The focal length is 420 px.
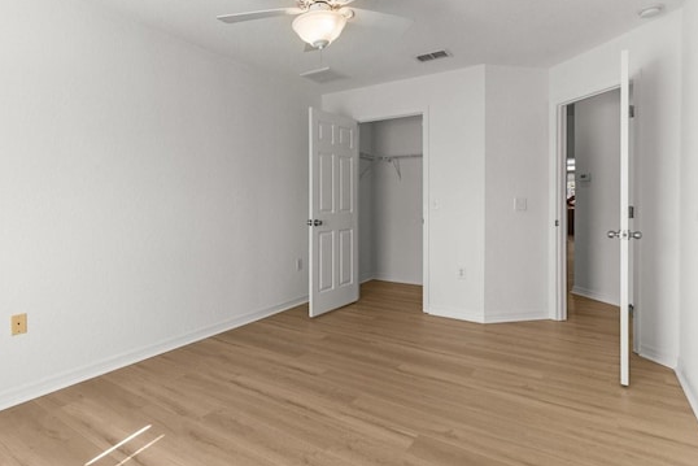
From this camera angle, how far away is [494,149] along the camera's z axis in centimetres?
396

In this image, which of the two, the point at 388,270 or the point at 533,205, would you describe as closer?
the point at 533,205

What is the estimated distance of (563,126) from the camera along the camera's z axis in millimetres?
3985

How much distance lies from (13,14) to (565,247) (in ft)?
14.9

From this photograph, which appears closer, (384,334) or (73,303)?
(73,303)

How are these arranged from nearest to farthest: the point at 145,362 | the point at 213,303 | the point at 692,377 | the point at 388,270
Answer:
1. the point at 692,377
2. the point at 145,362
3. the point at 213,303
4. the point at 388,270

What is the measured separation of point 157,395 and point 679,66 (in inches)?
152

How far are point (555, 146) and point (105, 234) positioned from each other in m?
3.83

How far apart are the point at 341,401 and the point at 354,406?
0.10m

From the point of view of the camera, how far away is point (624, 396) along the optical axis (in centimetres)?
251

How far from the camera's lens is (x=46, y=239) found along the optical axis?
7.95 ft

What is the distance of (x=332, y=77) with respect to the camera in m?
4.08

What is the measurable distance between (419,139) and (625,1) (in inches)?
119

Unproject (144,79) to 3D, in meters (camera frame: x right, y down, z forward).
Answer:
(-1.47, -1.10, 2.92)

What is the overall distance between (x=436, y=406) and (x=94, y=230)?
7.78 feet

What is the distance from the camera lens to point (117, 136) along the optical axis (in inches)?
109

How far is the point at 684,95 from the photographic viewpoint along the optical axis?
2.64m

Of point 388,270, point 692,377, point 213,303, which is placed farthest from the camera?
point 388,270

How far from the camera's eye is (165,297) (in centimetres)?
315

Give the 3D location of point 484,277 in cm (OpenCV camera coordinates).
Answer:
(126, 41, 401)

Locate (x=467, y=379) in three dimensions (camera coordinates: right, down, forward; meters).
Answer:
(0.75, 0.93, 2.73)

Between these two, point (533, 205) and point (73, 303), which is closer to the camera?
point (73, 303)

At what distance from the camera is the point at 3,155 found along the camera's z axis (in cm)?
221
